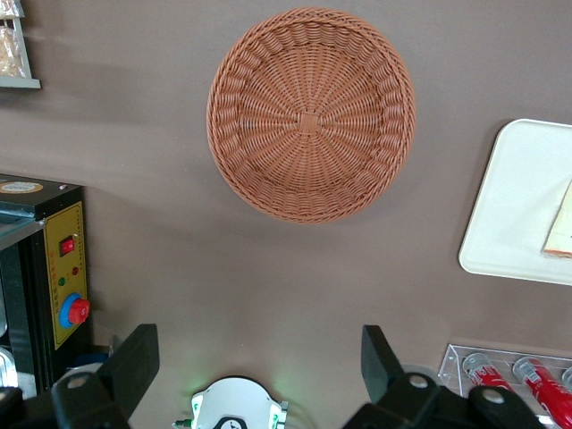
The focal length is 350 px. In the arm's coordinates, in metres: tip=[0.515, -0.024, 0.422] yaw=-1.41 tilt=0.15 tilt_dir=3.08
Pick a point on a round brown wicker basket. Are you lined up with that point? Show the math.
Round brown wicker basket: pixel (310, 115)
Where the gripper would land: (287, 173)
Offset right in the image: about 0.037 m
Offset up in the image: about 0.088 m
Image right, in the arm's axes = (cos(yaw), sin(yaw)) = (cos(-1.41), sin(-1.41)) = (0.160, -0.987)
Image up, in the arm's axes = (-sin(yaw), cos(yaw)) = (0.987, 0.160)
Move = offset right * image right + offset up * image up = 0.037 * (0.160, -0.987) + 0.088 * (0.987, 0.160) = (0.093, -0.022) m
Goal = tip + move = (0.515, -0.024) + (0.093, -0.022) = (0.608, -0.046) m
Distance to move = sqrt(0.093^2 + (-0.022)^2) = 0.096 m
Lined up (within 0.02 m)? 0.096 >= 0.02, so no
